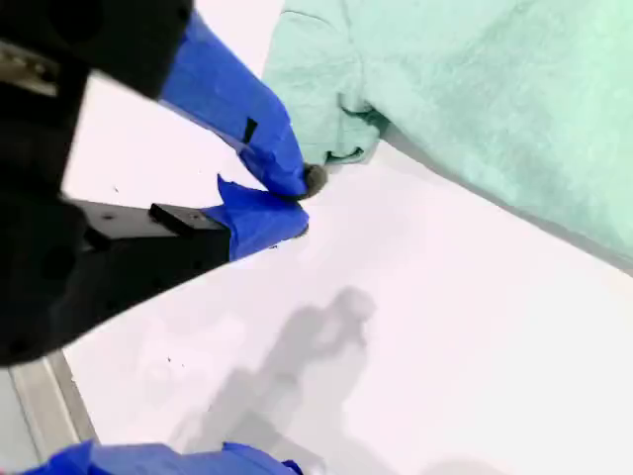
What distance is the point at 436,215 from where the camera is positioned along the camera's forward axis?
14.6 centimetres

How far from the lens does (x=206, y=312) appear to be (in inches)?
7.69

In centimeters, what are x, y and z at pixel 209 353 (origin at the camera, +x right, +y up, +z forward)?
(-5.3, -5.3, 18.7)

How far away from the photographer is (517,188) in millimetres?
130

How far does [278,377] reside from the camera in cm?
16.4

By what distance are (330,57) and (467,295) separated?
12.4 cm

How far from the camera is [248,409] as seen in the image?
0.548 ft

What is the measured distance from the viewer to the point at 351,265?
16.0 centimetres

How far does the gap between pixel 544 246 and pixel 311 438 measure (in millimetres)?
109

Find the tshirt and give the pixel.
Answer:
[475,89]

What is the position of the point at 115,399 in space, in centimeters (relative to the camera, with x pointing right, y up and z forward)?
(-11.2, -8.6, 21.3)

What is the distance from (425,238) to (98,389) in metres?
0.203

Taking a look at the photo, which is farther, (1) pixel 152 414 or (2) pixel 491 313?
(1) pixel 152 414

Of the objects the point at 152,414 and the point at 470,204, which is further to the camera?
the point at 152,414

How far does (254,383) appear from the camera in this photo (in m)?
0.169

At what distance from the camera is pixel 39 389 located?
9.79 inches

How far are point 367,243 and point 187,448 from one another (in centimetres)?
12.5
